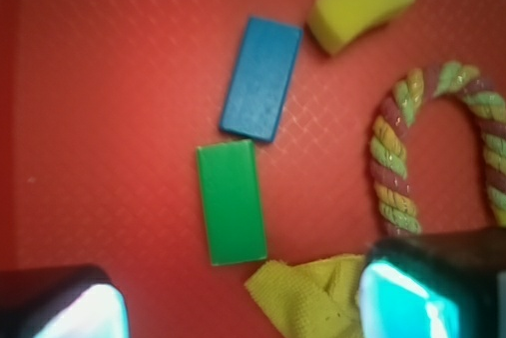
Quick check: width of the green rectangle @ column 232, row 203? Use centimetres.

Approximately 2.8 centimetres.

Quick check: width of the blue block @ column 261, row 78? Use centimetres.

Approximately 2.8 centimetres.

The blue block @ column 261, row 78: how long? Use centimetres.

Approximately 6.1 centimetres.

Estimate the actual length of the green rectangle @ column 232, row 203. Use centimetres.

Approximately 5.9 centimetres.

